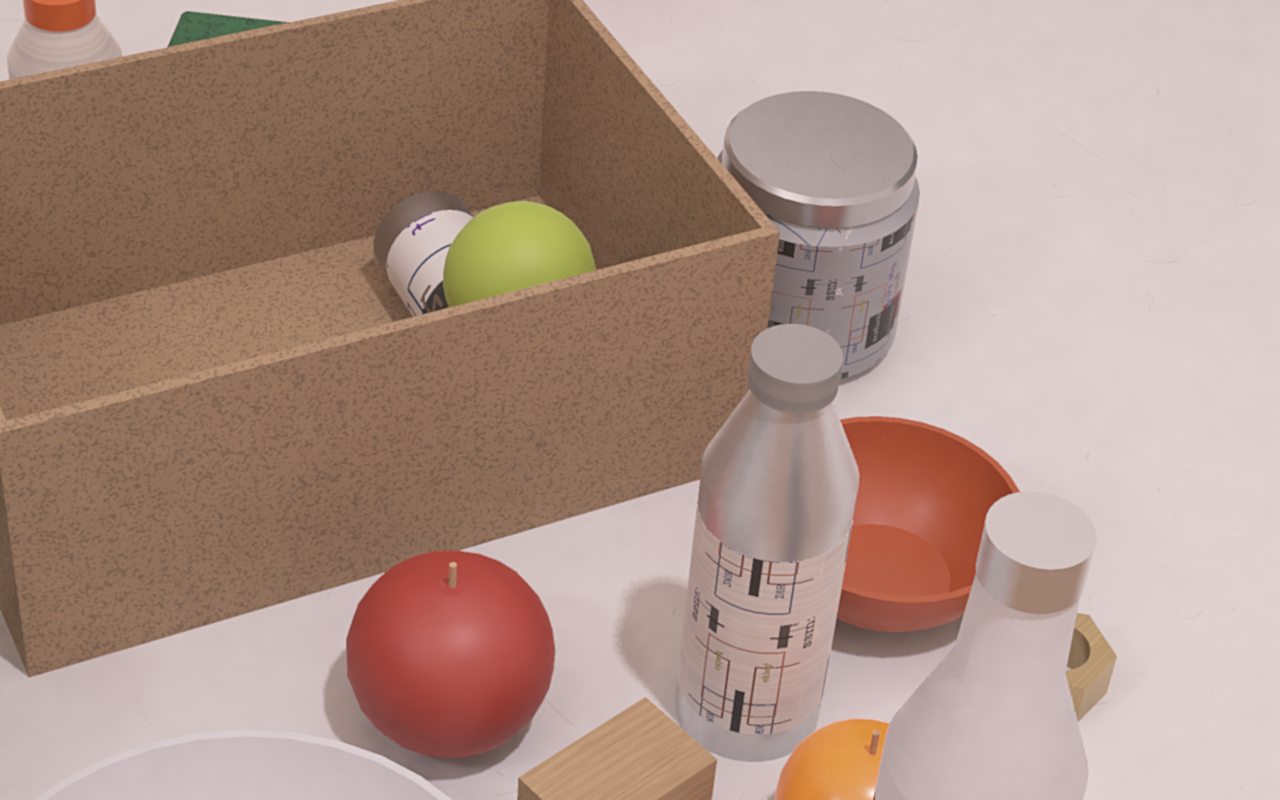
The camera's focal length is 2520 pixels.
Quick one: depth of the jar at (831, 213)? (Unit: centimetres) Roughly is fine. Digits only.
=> 101
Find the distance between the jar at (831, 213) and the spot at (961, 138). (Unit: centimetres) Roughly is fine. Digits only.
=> 23
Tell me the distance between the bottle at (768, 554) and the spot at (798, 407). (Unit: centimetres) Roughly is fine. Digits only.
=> 6
